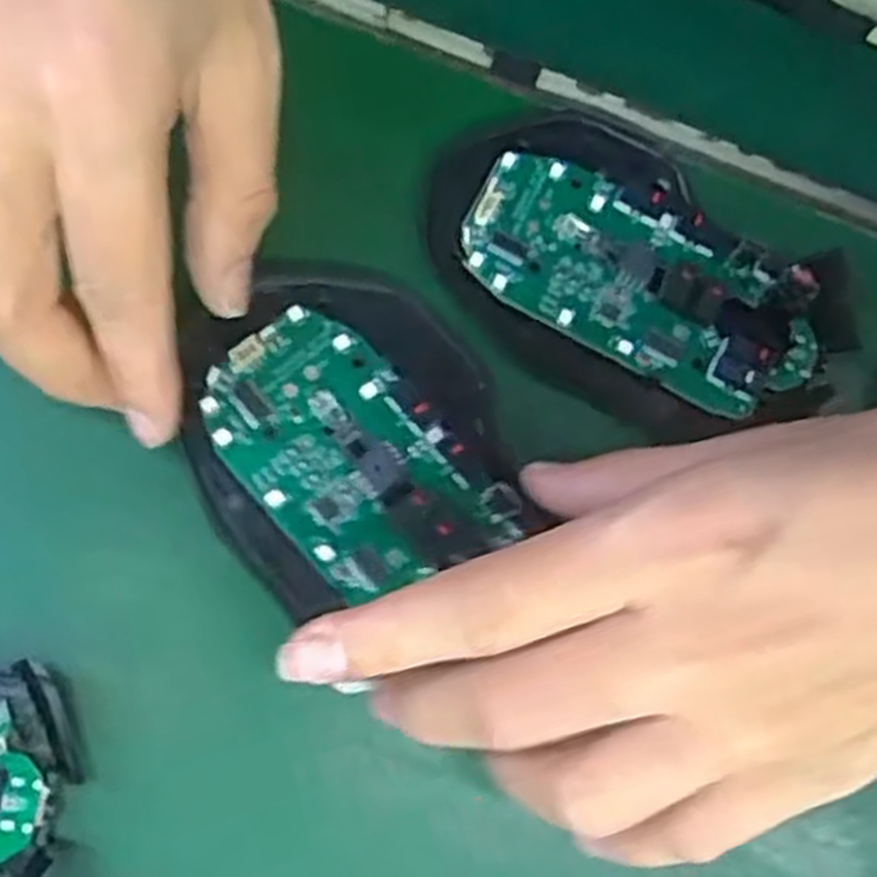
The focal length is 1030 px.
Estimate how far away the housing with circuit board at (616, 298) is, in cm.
27.7
